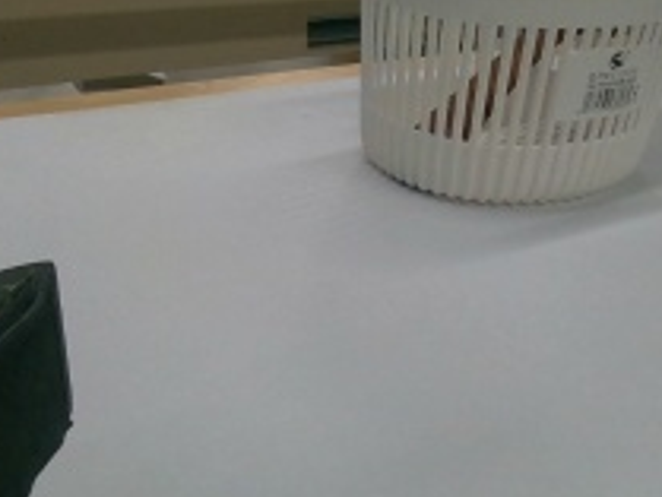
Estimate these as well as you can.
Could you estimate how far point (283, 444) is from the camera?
Depth: 7.5 in.
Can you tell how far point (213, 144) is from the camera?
14.8 in from the camera.
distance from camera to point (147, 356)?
Close to 8.7 in.
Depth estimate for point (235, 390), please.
The depth is 8.2 in.
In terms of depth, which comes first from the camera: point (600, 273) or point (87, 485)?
That would be point (87, 485).
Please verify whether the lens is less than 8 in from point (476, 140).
no
